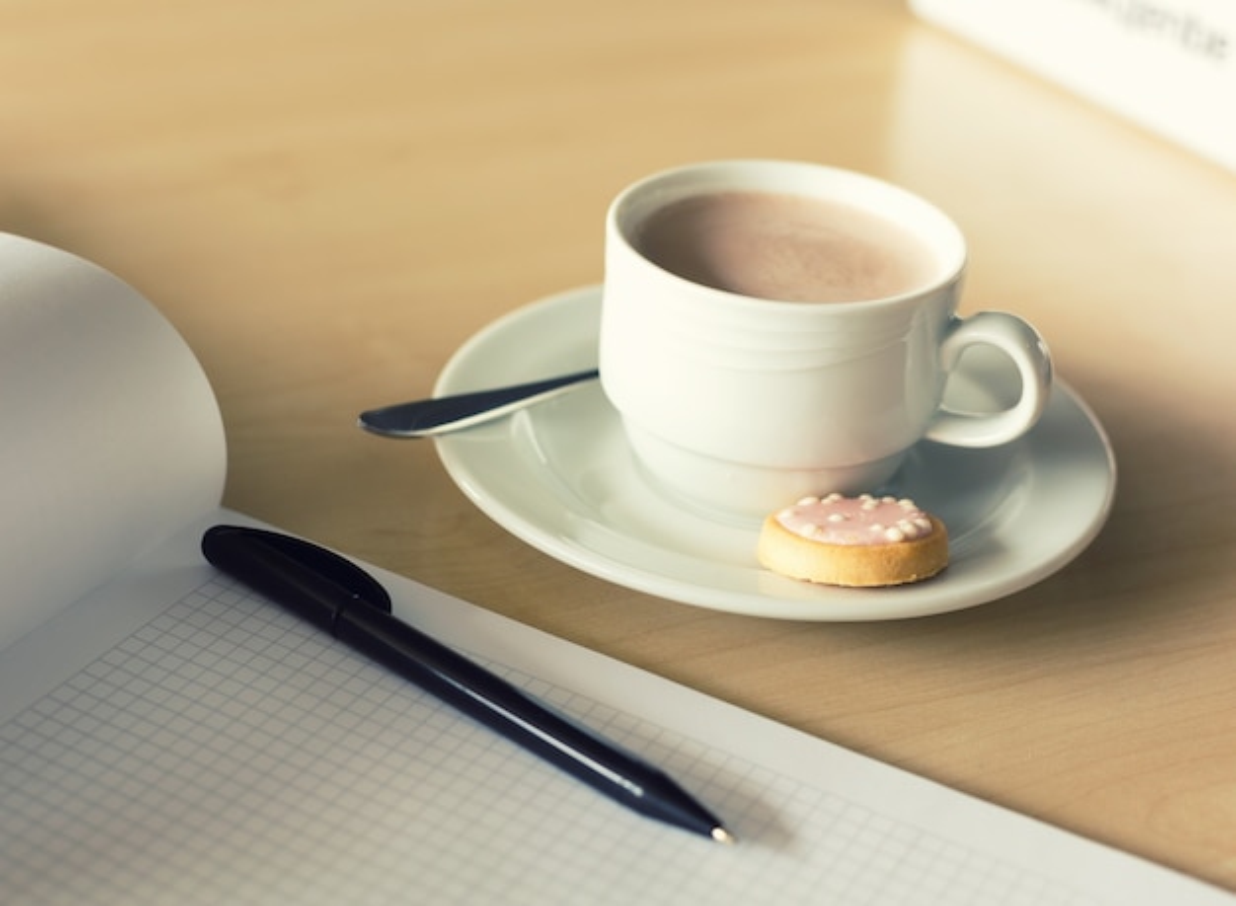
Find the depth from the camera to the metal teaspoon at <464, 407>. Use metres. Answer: The metal teaspoon at <464, 407> sits about 0.583 metres away.
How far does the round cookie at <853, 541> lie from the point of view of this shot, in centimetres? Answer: Estimated at 52.5 centimetres.
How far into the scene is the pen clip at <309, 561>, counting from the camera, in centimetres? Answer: Estimated at 53.8 centimetres.
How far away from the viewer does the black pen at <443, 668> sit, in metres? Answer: Estimated at 0.502 metres.
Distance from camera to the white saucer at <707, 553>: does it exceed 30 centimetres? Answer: Yes
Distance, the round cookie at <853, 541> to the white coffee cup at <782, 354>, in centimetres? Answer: Roughly 4.5 centimetres in a straight line.
